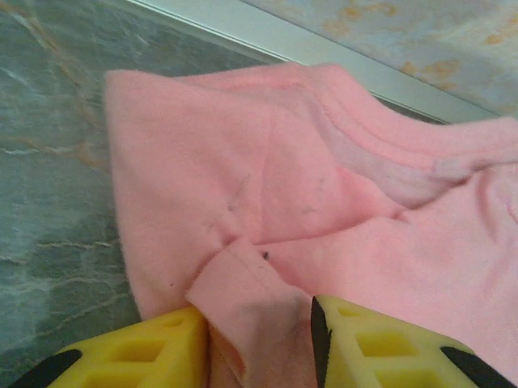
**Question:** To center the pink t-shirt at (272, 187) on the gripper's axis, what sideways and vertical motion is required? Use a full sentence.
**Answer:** It's 0.4 centimetres right and 2.7 centimetres up in the gripper's frame.

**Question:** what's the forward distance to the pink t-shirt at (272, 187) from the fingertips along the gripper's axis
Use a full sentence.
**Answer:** Along where the gripper points, the separation between its tips and the pink t-shirt at (272, 187) is 3.0 centimetres.

